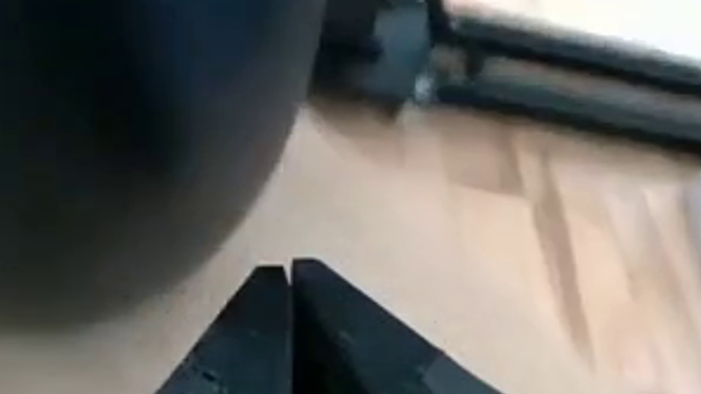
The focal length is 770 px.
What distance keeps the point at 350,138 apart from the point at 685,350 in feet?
0.644

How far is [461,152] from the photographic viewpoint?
1.471 ft

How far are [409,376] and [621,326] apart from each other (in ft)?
1.186

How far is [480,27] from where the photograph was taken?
49.1 cm

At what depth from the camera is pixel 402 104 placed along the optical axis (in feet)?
1.428

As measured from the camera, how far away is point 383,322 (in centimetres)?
8.8

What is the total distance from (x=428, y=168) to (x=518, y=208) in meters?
0.052

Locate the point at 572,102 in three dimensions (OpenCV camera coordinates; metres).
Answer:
(0.128, -0.056, 0.484)

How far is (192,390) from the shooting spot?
0.221 ft

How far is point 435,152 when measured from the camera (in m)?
0.441

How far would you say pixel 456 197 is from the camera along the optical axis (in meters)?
0.425

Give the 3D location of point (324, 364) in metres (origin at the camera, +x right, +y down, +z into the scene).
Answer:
(-0.003, 0.018, 0.084)

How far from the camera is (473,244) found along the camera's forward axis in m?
0.409

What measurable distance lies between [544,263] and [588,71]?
0.156m

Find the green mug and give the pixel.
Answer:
(161, 265)

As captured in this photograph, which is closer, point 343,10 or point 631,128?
point 343,10
